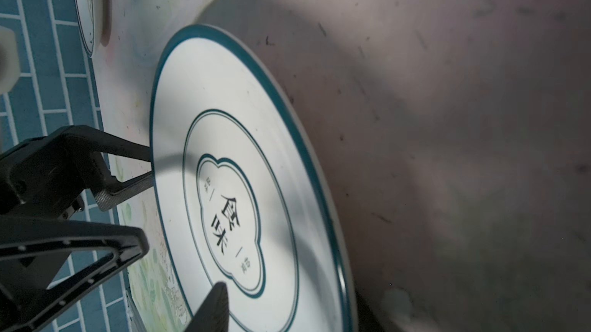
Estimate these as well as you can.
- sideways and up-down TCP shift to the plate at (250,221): left 0.5 inches, then up 0.1 inches
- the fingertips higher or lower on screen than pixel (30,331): higher
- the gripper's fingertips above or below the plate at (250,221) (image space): below
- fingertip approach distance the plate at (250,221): 1.3 inches
